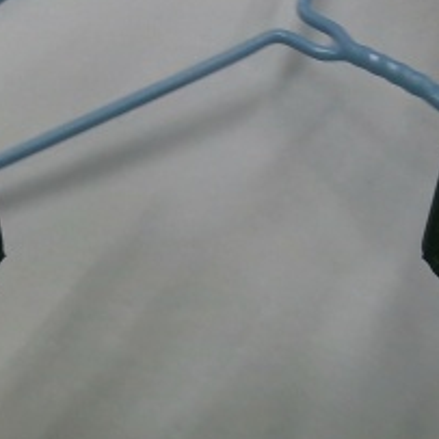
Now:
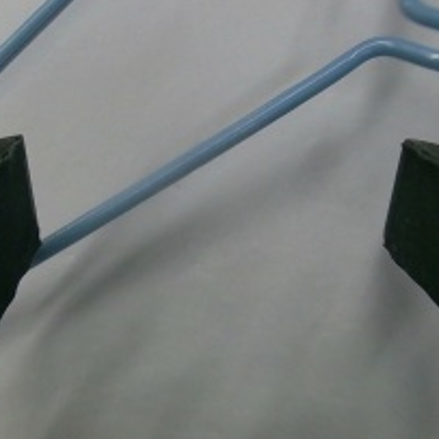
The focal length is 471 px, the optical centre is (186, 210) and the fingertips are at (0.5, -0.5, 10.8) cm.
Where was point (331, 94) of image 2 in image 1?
[248, 66]
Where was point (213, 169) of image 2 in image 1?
[150, 112]
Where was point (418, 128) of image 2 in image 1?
[316, 99]
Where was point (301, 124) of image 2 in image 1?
[224, 86]
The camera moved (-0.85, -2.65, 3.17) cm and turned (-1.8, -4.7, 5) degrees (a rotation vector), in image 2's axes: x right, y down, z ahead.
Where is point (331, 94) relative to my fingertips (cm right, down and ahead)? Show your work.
Same point in image 1: (248, 66)
Lens distortion: small
With the camera's turn undone = (248, 66) rotated by (1.8, 4.7, -5) degrees = (275, 41)
Shift in x = 275 − 331 = -56 px
Pixels from centre = 275 − 186 = 89 px
Depth = (focal length × move right − pixels from centre × move ahead) / shift = (471 × (-0.85) − 89 × 3.17) / (-56) = (-400.35 − 282.13) / (-56) = -682.48 / (-56) = 12.2 cm
Right of the camera = (x − centre x) × depth / focal length = (331 − 186) × 12.2 / 471 = 3.8 cm
Down from the camera = (y − centre y) × depth / focal length = (94 − 210) × 12.2 / 471 = -3.0 cm
From the fingertips = (right, down, depth) − fingertips = (3.8, -3.0, 12.2) − (0.5, -0.5, 10.8) = (3.3, -2.5, 1.4) cm
Between the fingers? no
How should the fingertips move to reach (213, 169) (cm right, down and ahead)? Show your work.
Same point in image 1: (150, 112)
Lens distortion: small
With the camera's turn undone = (150, 112) rotated by (1.8, 4.7, -5) degrees = (179, 99)
Shift in y = 99 − 169 = -70 px
Pixels from centre = 99 − 210 = -111 px
Depth = (focal length × move down − pixels from centre × move ahead) / shift = (471 × (-2.65) − (-111) × 3.17) / (-70) = (-1248.15 − (-351.87)) / (-70) = -896.28 / (-70) = 12.8 cm
Right of the camera = (x − centre x) × depth / focal length = (213 − 186) × 12.8 / 471 = 0.7 cm
Down from the camera = (y − centre y) × depth / focal length = (169 − 210) × 12.8 / 471 = -1.1 cm
From the fingertips = (right, down, depth) − fingertips = (0.7, -1.1, 12.8) − (0.5, -0.5, 10.8) = (0.2, -0.6, 2.0) cm
Between the fingers? no
